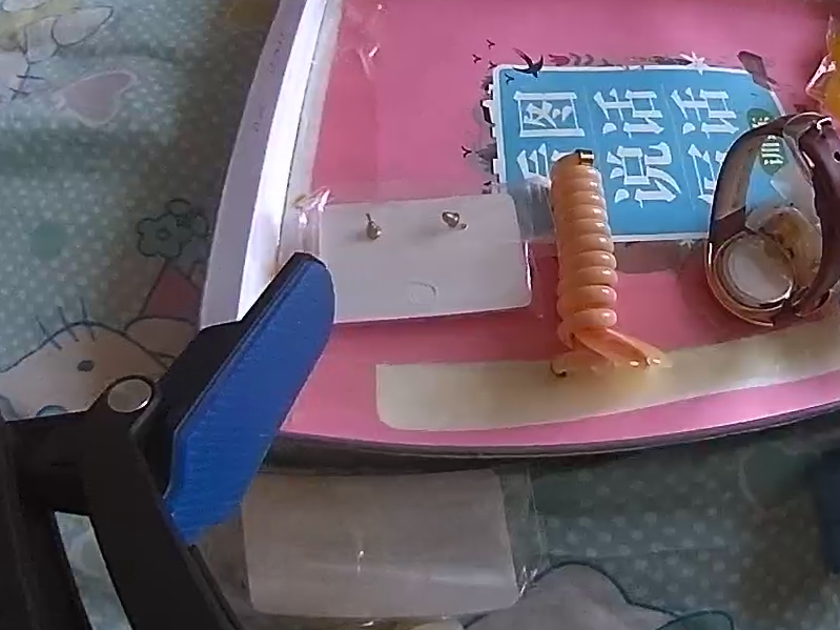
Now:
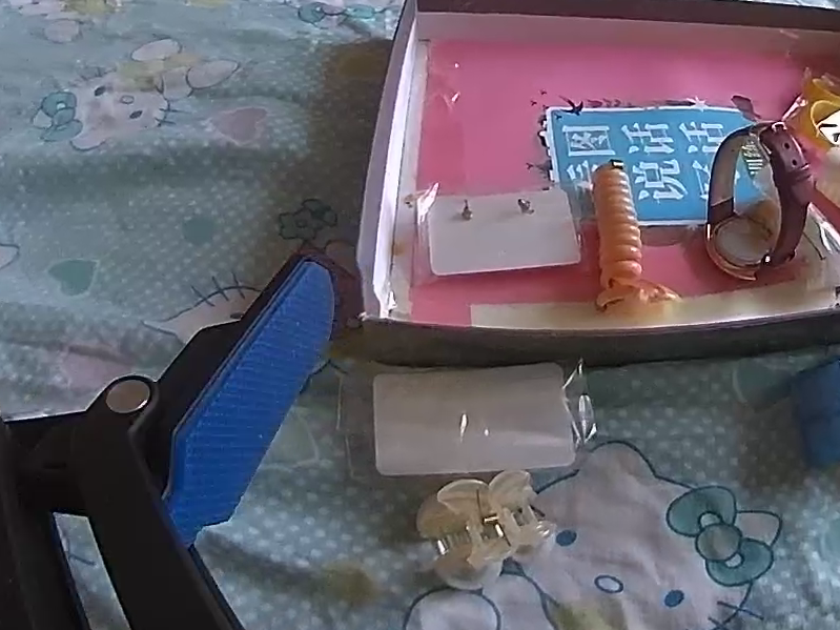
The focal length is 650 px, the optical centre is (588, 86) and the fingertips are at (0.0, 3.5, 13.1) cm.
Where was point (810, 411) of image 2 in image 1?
[838, 512]
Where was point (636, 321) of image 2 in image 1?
[607, 395]
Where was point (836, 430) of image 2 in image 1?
out of view
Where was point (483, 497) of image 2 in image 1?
out of view
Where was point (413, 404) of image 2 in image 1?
[295, 520]
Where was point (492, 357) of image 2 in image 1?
[402, 460]
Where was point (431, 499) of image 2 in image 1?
out of view
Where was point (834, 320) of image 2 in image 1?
out of view
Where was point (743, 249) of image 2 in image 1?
[757, 280]
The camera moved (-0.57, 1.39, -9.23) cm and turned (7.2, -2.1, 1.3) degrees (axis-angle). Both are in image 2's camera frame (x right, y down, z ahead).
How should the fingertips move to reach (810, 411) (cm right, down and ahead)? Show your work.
Same point in image 1: (838, 512)
Lens distortion: too large to triangulate
Depth by eye ≈ 22.7 cm
Right of the camera ≈ 9.0 cm
Down from the camera ≈ 13.1 cm
Offset = (right, down, depth) - fingertips = (9.0, 13.1, 22.7) - (0.0, 3.5, 13.1) = (9.0, 9.6, 9.6) cm
Is that point where the fingertips would close? no
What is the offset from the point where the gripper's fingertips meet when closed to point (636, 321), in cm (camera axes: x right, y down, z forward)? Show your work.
Same point in image 1: (607, 395)
Lens distortion: significant, but it mostly cancels in the depth
With the camera's turn undone = (607, 395) rotated by (-7.2, 2.1, -1.3) degrees = (642, 502)
Parallax in y = 502 - 321 = 181 px
Pixels from centre = 502 - 86 = 416 px
Depth = (focal length * move down - pixels from centre * move ahead) / parallax = (650 * 1.39 - 416 * (-9.23)) / 181 = (903.5 - (-3839.68)) / 181 = 4743.18 / 181 = 26.2 cm
Right of the camera ≈ 2.1 cm
Down from the camera ≈ 10.0 cm
Offset = (right, down, depth) - fingertips = (2.1, 10.0, 26.2) - (0.0, 3.5, 13.1) = (2.1, 6.5, 13.1) cm
Is that point where the fingertips would close? no
